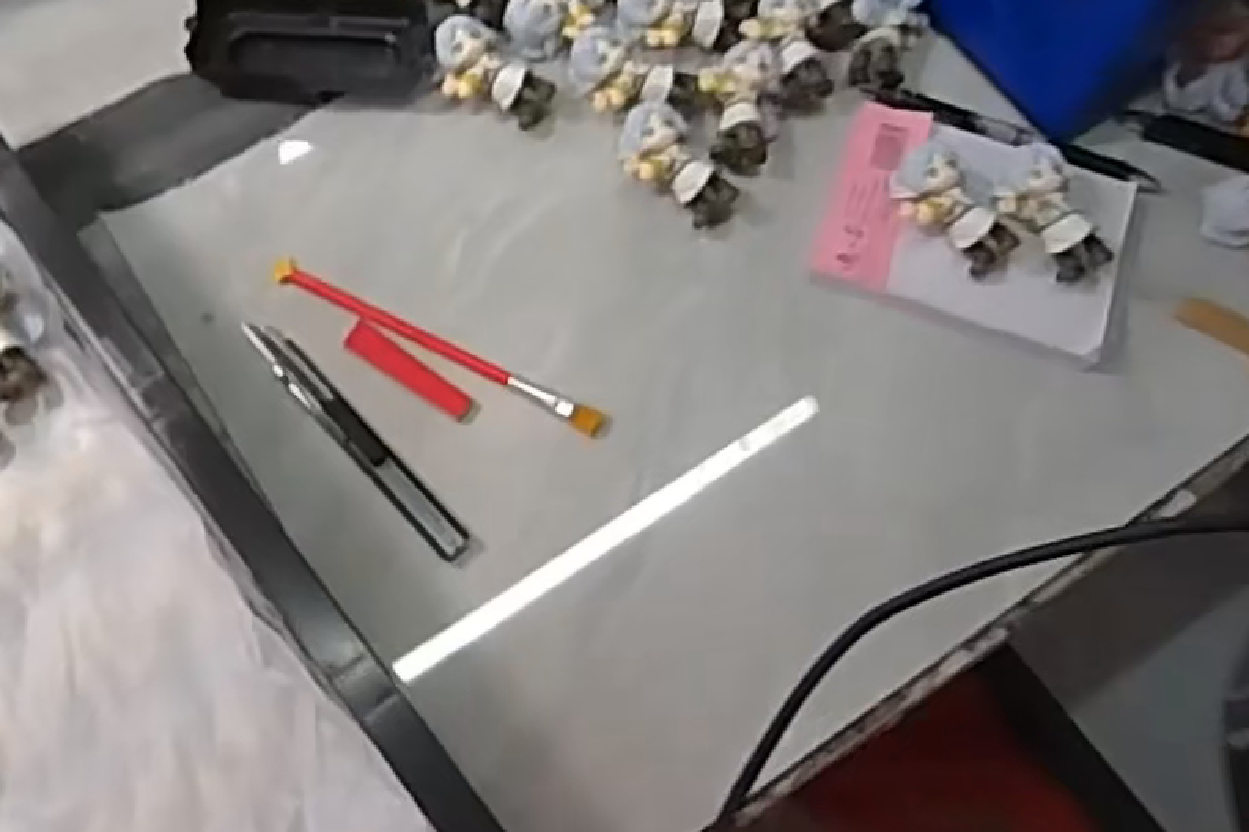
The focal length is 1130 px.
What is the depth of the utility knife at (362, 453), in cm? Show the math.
Edges: (247, 321), (462, 556)
True size across the line of sight ≈ 13.8 cm
Size in pixels = sqrt((462 - 247)^2 + (556 - 321)^2) = 319 px
Depth = focal length * true size / size in pixels = 1130 * 13.8 / 319 = 48.9 cm
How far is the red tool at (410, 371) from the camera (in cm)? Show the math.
Edges: (348, 330), (473, 414)
True size across the line of sight ≈ 6.7 cm
Size in pixels = sqrt((473 - 348)^2 + (414 - 330)^2) = 151 px
Depth = focal length * true size / size in pixels = 1130 * 6.7 / 151 = 50.1 cm
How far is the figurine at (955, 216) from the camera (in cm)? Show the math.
Edges: (903, 164), (1004, 265)
True size across the line of sight ≈ 6.5 cm
Size in pixels = sqrt((1004 - 903)^2 + (265 - 164)^2) = 143 px
Depth = focal length * true size / size in pixels = 1130 * 6.5 / 143 = 51.4 cm
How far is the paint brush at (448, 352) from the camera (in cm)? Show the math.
Edges: (275, 265), (606, 429)
True size across the line of sight ≈ 16.5 cm
Size in pixels = sqrt((606 - 275)^2 + (429 - 265)^2) = 369 px
Depth = focal length * true size / size in pixels = 1130 * 16.5 / 369 = 50.5 cm
